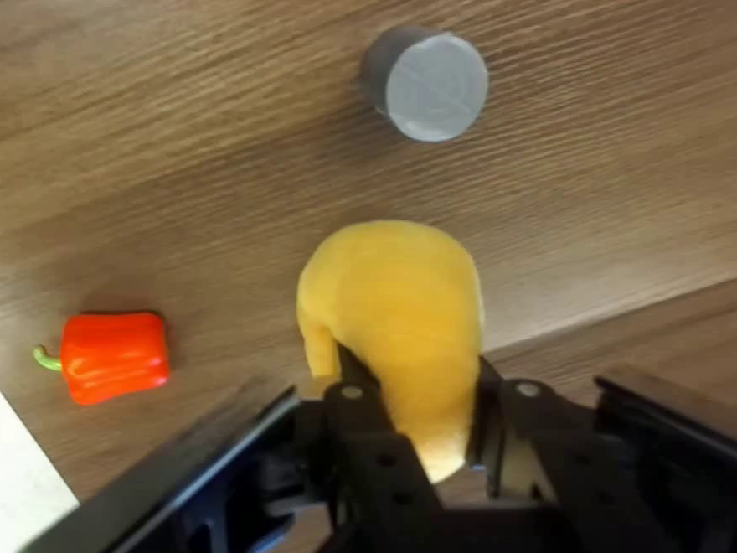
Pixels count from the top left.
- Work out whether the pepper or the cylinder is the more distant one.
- The pepper.
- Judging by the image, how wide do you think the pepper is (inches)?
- Approx. 2.0in.
